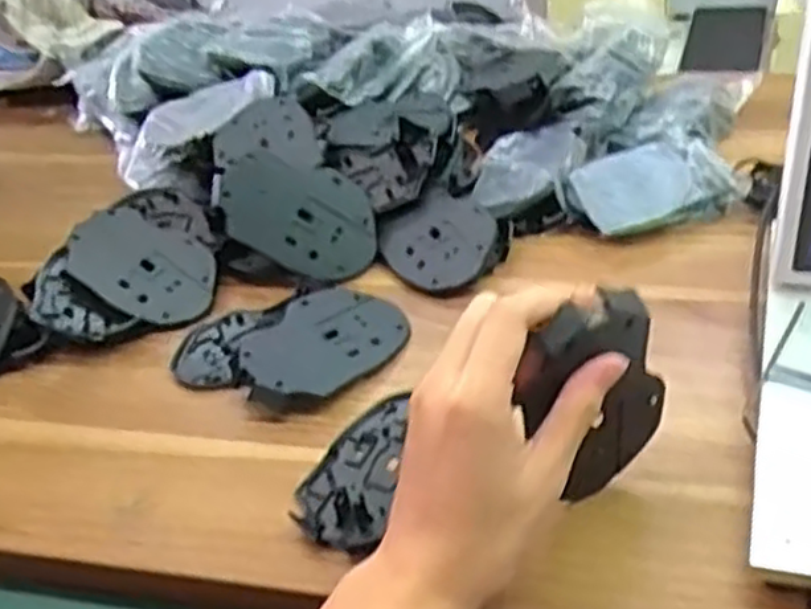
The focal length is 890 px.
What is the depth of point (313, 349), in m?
0.537
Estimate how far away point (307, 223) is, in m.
0.607
